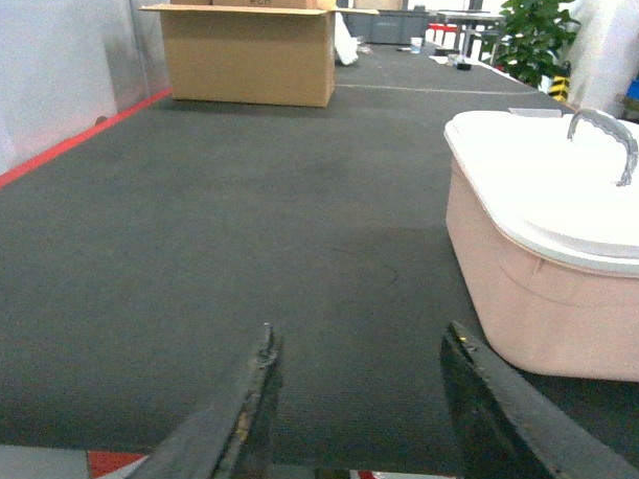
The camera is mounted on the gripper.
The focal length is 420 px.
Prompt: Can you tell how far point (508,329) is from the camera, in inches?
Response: 13.4 inches

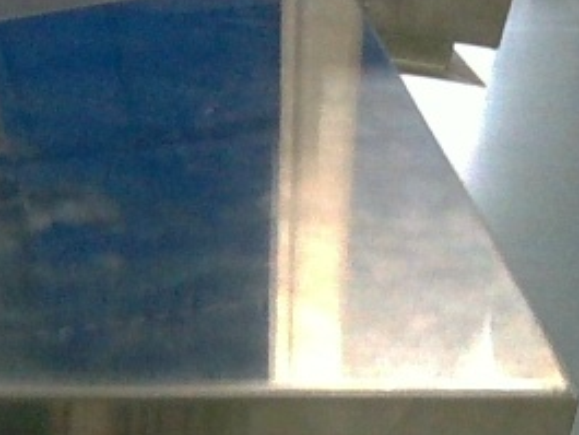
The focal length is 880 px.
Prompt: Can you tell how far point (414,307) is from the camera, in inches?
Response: 8.7 inches

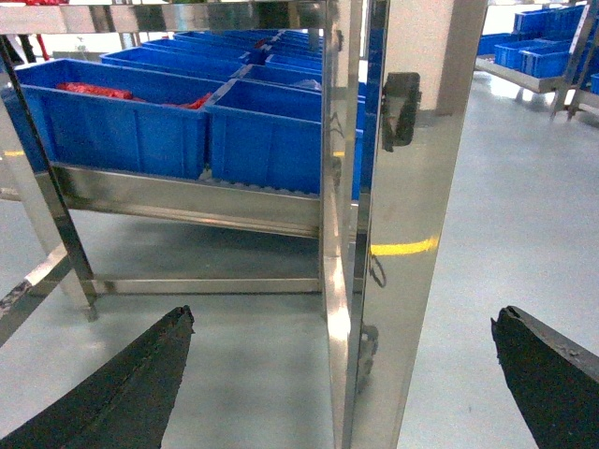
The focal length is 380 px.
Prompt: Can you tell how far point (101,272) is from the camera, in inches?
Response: 42.0 inches

